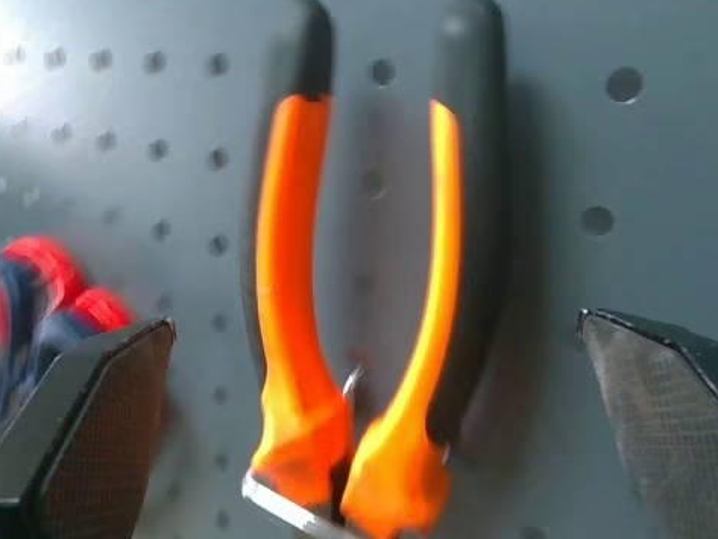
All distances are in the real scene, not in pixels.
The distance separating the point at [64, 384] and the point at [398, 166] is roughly 4 inches.
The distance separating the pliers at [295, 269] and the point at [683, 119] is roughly 3 inches.
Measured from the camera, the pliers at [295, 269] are 5 inches away.
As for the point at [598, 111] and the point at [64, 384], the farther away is the point at [598, 111].
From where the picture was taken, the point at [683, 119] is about 4 inches away.
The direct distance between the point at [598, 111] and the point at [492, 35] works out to 1 inch.
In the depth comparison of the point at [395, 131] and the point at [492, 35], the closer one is the point at [492, 35].
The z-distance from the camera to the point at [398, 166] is 6 inches.
